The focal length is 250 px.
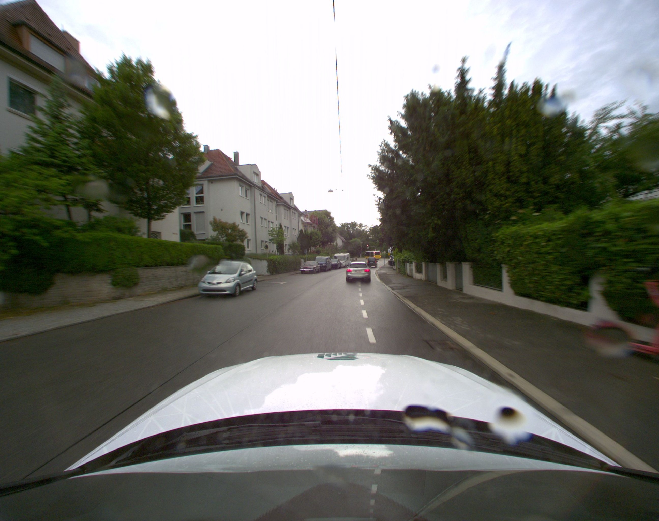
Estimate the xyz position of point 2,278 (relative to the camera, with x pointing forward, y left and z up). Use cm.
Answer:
(837, 1127, -67)

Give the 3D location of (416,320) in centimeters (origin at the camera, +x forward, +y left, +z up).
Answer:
(631, -210, -155)

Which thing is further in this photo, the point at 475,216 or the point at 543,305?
the point at 475,216

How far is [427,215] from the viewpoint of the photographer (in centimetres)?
913

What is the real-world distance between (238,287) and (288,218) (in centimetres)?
3106

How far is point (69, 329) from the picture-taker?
5.62 m

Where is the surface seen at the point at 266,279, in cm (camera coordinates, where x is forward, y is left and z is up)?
(1900, 522, -156)

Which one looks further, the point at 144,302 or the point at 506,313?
the point at 144,302

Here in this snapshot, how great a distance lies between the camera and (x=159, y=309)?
793 cm

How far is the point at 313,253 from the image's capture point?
158 ft

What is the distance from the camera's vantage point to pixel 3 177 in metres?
7.52

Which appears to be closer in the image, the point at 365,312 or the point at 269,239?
the point at 365,312

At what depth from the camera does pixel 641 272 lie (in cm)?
330

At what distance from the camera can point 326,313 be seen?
7.29 meters

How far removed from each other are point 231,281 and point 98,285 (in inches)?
182

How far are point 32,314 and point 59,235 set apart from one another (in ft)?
9.93

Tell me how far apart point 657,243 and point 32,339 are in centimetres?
1063

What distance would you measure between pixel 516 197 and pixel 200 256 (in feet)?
48.8

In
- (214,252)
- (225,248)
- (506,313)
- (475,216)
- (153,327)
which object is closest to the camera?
(153,327)

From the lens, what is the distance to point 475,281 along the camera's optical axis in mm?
9283

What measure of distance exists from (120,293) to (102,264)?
1.22 m

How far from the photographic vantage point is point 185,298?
1007 centimetres

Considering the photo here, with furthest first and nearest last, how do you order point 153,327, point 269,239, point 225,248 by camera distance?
point 269,239 > point 225,248 > point 153,327
